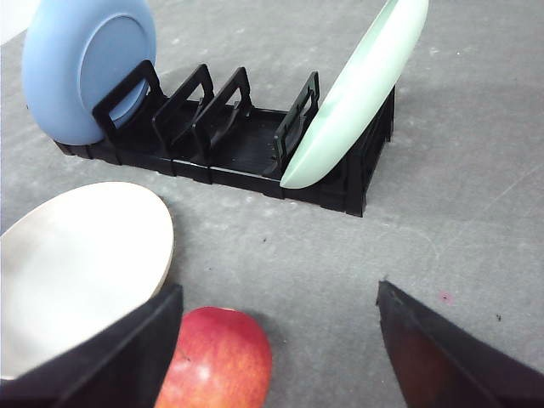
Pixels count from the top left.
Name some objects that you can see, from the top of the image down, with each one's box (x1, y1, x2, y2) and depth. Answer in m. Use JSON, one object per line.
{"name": "blue plate", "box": [22, 0, 156, 145], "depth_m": 0.381}
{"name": "light green plate", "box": [281, 0, 428, 189], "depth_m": 0.249}
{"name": "black dish rack", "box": [57, 60, 394, 217], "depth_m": 0.392}
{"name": "white bowl", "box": [0, 183, 173, 378], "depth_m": 0.394}
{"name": "red apple", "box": [156, 307, 272, 408], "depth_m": 0.233}

